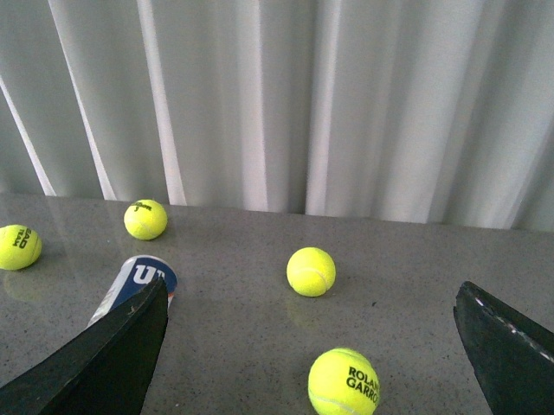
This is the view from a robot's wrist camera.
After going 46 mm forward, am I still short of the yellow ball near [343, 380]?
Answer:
yes
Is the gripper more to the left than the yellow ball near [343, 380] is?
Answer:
yes
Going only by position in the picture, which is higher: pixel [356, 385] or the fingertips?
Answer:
the fingertips
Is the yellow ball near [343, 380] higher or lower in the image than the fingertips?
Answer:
lower
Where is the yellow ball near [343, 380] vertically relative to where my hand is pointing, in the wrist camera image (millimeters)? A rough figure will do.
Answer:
down by 214 mm
